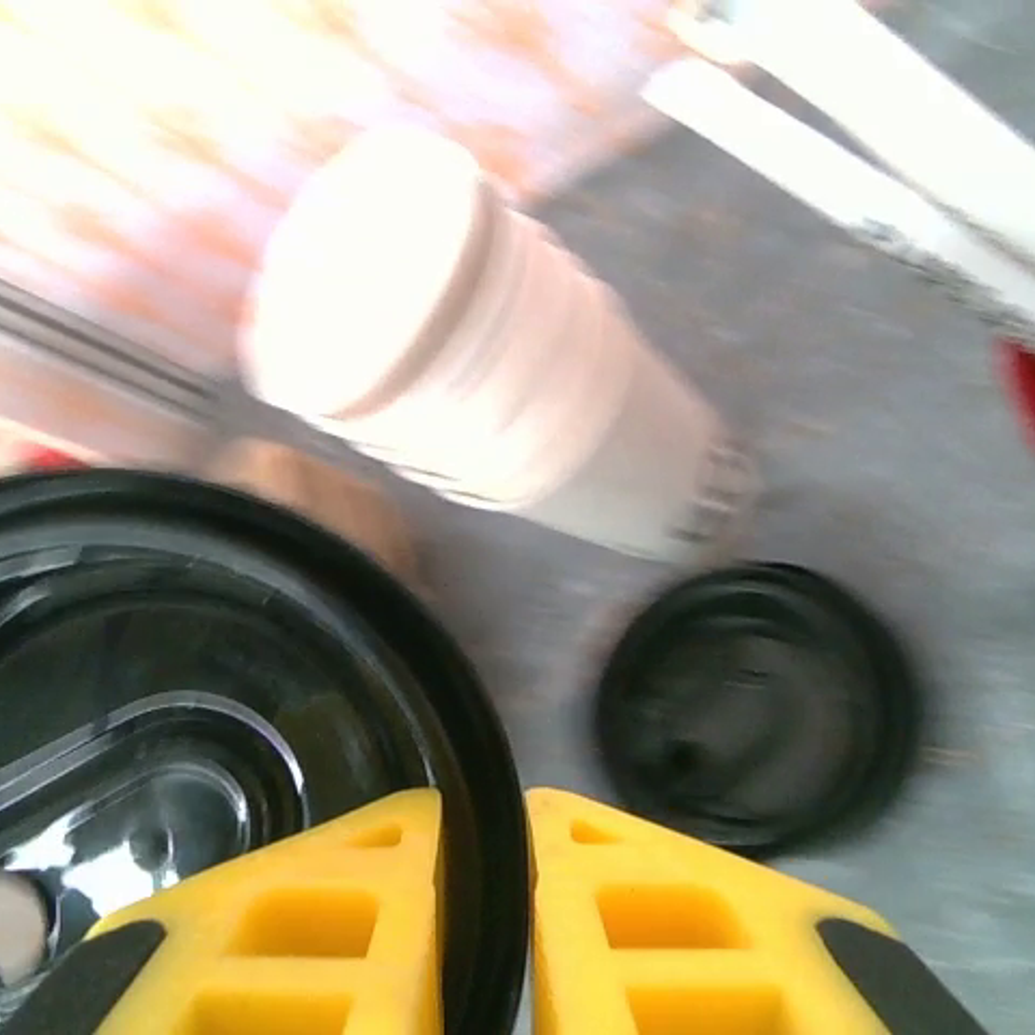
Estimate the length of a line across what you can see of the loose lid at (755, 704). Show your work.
True size ~ 9.1 cm
Endpoints: (615, 648), (913, 768)
Size in the image = sqrt((913 - 615)**2 + (768 - 648)**2) = 321 px
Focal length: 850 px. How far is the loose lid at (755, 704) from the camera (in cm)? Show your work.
Distance = focal length * true size / size in the image = 850 * 9.1 / 321 = 24.1 cm
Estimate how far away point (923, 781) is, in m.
0.261
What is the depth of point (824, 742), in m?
0.246
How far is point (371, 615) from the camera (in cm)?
9.4
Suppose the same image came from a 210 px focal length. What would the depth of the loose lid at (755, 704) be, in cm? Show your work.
Distance = focal length * true size / size in the image = 210 * 9.1 / 321 = 6.0 cm
